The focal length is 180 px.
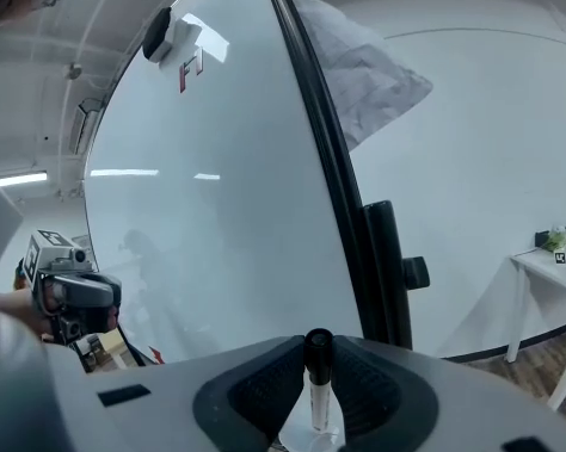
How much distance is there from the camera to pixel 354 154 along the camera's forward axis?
0.16 m

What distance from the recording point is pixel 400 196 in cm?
15.4

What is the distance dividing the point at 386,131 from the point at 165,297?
0.42 meters

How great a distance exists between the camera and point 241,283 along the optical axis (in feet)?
0.64

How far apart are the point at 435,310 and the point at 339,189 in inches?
9.43

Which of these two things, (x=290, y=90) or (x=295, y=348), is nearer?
(x=295, y=348)

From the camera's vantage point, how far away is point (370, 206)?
107mm

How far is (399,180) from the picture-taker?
0.15 metres

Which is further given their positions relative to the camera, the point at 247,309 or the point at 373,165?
the point at 247,309

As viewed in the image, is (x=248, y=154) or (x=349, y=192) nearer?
(x=349, y=192)

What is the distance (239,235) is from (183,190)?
10.9cm

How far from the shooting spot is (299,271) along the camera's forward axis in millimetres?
158

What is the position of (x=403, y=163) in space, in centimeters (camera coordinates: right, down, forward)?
(11.0, -6.3, 14.5)

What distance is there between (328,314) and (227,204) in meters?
0.15

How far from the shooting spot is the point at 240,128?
17.2 centimetres

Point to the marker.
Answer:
(318,384)

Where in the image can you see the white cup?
[309, 435]

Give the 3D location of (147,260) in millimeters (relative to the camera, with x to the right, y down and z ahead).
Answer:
(-265, 59, 315)

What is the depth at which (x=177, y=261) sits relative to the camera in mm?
255

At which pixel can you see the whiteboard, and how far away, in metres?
(228, 187), 0.187 metres
